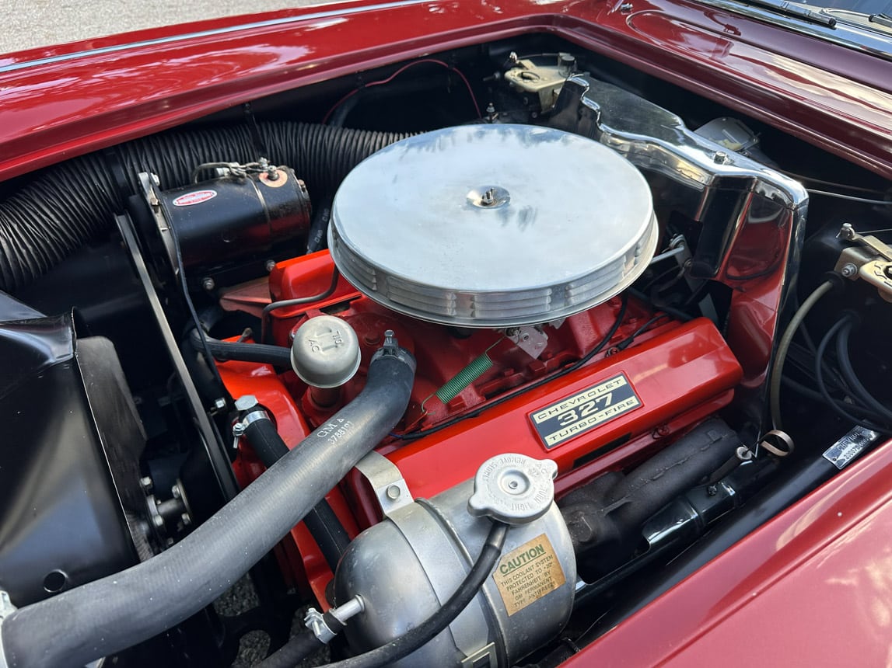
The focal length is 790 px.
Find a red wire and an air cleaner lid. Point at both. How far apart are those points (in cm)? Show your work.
Red wire: at (400, 72), depth ≈ 130.3 cm
Air cleaner lid: at (491, 226), depth ≈ 86.5 cm
Difference across the image ≈ 33.9 cm
Depth difference = 130.3 - 86.5 = 43.8 cm
Distance = √(difference across the image² + depth difference²) = √(33.9² + 43.8²) = 55.4 cm
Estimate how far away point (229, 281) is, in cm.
113.5
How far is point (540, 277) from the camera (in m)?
0.81
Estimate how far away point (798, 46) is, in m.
1.21
